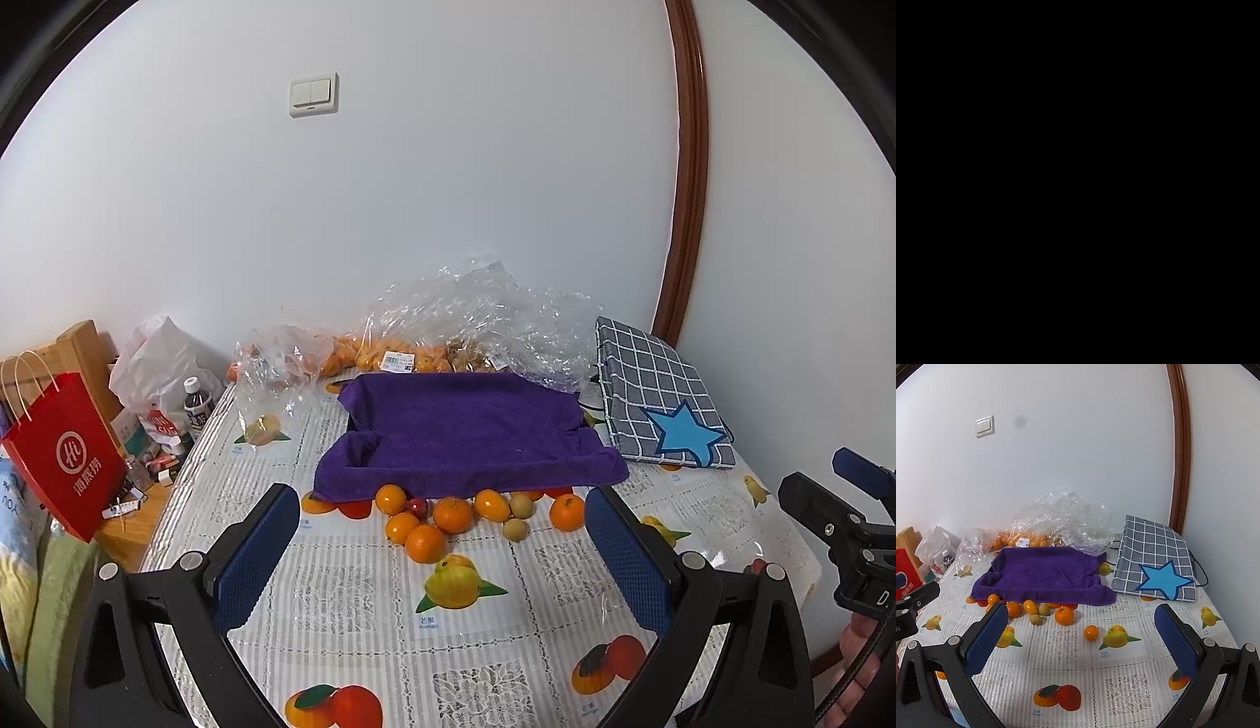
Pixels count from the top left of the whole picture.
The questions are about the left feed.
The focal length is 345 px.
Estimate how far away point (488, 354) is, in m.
0.60
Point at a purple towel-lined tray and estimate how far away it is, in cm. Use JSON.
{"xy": [465, 426], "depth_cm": 49.7}
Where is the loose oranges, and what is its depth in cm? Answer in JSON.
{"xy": [452, 514], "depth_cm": 33.9}
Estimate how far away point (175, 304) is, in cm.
58.0
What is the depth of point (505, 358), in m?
0.58
